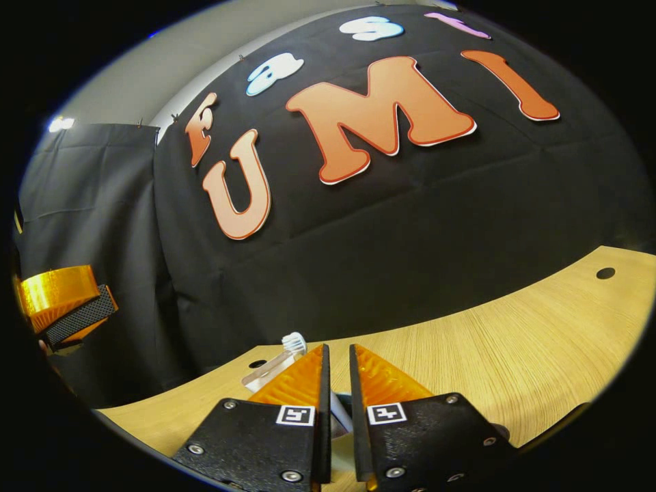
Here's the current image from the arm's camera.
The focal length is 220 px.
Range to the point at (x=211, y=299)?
Estimated at 66.2 cm.
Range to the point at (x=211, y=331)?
Estimated at 65.8 cm.
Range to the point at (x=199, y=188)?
Estimated at 65.7 cm.
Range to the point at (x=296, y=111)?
Estimated at 45.0 cm.
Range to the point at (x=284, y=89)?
Estimated at 46.4 cm.
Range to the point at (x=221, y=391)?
Estimated at 31.9 cm.
